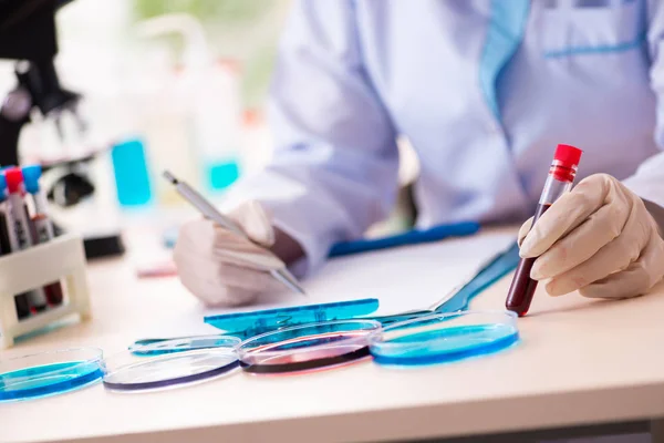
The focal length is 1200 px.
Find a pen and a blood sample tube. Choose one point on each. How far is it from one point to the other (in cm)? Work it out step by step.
Pen: at (228, 226), depth ≈ 84.3 cm
Blood sample tube: at (547, 198), depth ≈ 71.0 cm
Gap in the image plane ≈ 20.2 cm
Depth gap = 84.3 - 71.0 = 13.3 cm
Distance = sqrt(gap in the image plane^2 + depth gap^2) = sqrt(20.2^2 + 13.3^2) = 24.2 cm
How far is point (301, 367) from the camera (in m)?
0.652
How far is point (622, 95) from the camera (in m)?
0.989
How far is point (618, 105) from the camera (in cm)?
99.3
